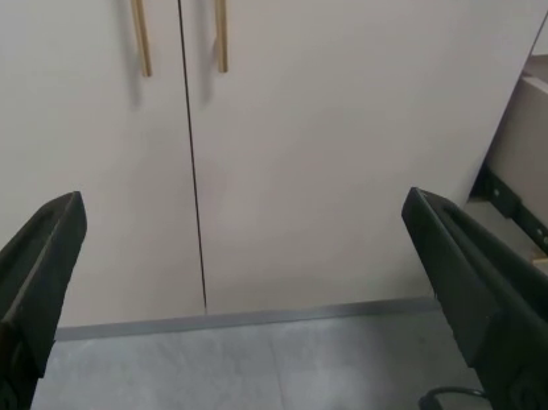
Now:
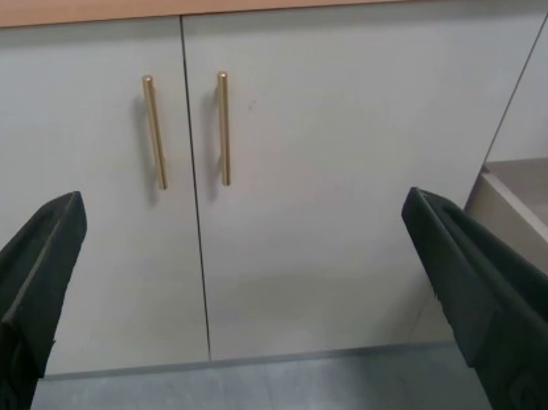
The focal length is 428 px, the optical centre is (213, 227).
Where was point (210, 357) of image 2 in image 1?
[206, 312]
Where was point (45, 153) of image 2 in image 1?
[7, 36]
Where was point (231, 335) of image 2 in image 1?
[230, 287]
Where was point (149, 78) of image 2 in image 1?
out of view
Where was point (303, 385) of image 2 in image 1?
[310, 346]
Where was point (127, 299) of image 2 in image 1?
[110, 238]
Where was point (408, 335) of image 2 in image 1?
[429, 288]
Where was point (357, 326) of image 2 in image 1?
[372, 275]
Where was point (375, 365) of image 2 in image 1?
[391, 326]
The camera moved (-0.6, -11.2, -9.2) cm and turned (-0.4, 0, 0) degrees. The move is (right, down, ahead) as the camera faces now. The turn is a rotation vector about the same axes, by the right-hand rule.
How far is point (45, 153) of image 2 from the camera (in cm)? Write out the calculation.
Same point in image 1: (7, 36)
Lens distortion: small
Corrected for the turn = (7, 36) rotated by (0.4, 0, 0) degrees = (6, 32)
Disparity in y = 32 - 153 = -121 px
Pixels from centre = 32 - 227 = -195 px
Depth = (focal length × move down - pixels from centre × move ahead) / disparity = (428 × (-11.2) - (-195) × (-9.2)) / (-121) = (-4793.6 - 1794) / (-121) = -6587.6 / (-121) = 54.4 cm
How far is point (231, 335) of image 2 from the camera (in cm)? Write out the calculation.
Same point in image 1: (230, 287)
Lens distortion: small
Corrected for the turn = (230, 287) rotated by (0.4, 0, 0) degrees = (230, 284)
Disparity in y = 284 - 335 = -51 px
Pixels from centre = 284 - 227 = 57 px
Depth = (focal length × move down - pixels from centre × move ahead) / disparity = (428 × (-11.2) - 57 × (-9.2)) / (-51) = (-4793.6 - (-524.4)) / (-51) = -4269.2 / (-51) = 83.7 cm
